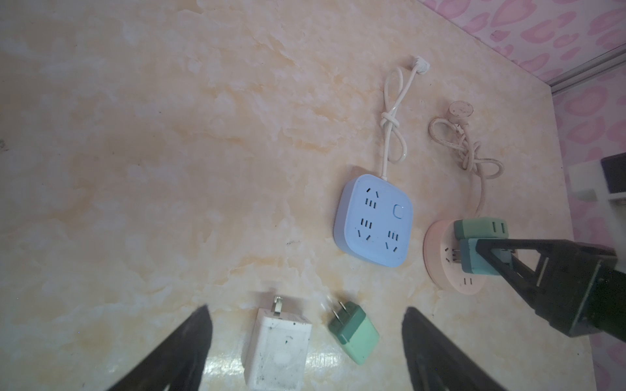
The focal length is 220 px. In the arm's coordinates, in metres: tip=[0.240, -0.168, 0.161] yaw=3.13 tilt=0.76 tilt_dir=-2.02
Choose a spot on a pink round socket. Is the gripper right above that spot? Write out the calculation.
Pink round socket: pixel (440, 270)
Spot straight below the gripper: (247, 276)
Gap right in the picture ≈ 0.256 m
Gap up in the picture ≈ -0.004 m
Picture right, in the arm's axes = (cos(yaw), sin(yaw)) = (cos(3.13), sin(3.13)) = (-1.000, 0.012)
Picture up, in the arm's axes = (-sin(yaw), cos(yaw)) = (-0.012, -1.000)
Move = gap right × picture right + gap up × picture up = 0.256 × (-1.000, 0.012) + (-0.004) × (-0.012, -1.000) = (-0.256, 0.007) m
New position = tip + move = (0.240, -0.168) + (-0.256, 0.007) = (-0.016, -0.161) m
Distance to move = √((-0.256)² + 0.007²) = 0.256 m
Lined up (within 0.02 m)? 0.256 ≥ 0.02, so no
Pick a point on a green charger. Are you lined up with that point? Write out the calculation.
Green charger: pixel (355, 331)
Spot straight below the gripper: (247, 276)
Gap right in the picture ≈ 0.116 m
Gap up in the picture ≈ -0.058 m
Picture right, in the arm's axes = (cos(yaw), sin(yaw)) = (cos(3.13), sin(3.13)) = (-1.000, 0.012)
Picture up, in the arm's axes = (-sin(yaw), cos(yaw)) = (-0.012, -1.000)
Move = gap right × picture right + gap up × picture up = 0.116 × (-1.000, 0.012) + (-0.058) × (-0.012, -1.000) = (-0.115, 0.059) m
New position = tip + move = (0.240, -0.168) + (-0.115, 0.059) = (0.125, -0.109) m
Distance to move = √((-0.115)² + 0.059²) = 0.129 m
Lined up (within 0.02 m)? 0.129 ≥ 0.02, so no
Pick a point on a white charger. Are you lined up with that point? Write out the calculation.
White charger: pixel (277, 345)
Spot straight below the gripper: (247, 276)
Gap right in the picture ≈ 0.026 m
Gap up in the picture ≈ -0.056 m
Picture right, in the arm's axes = (cos(yaw), sin(yaw)) = (cos(3.13), sin(3.13)) = (-1.000, 0.012)
Picture up, in the arm's axes = (-sin(yaw), cos(yaw)) = (-0.012, -1.000)
Move = gap right × picture right + gap up × picture up = 0.026 × (-1.000, 0.012) + (-0.056) × (-0.012, -1.000) = (-0.025, 0.056) m
New position = tip + move = (0.240, -0.168) + (-0.025, 0.056) = (0.215, -0.112) m
Distance to move = √((-0.025)² + 0.056²) = 0.061 m
Lined up (within 0.02 m)? 0.061 ≥ 0.02, so no
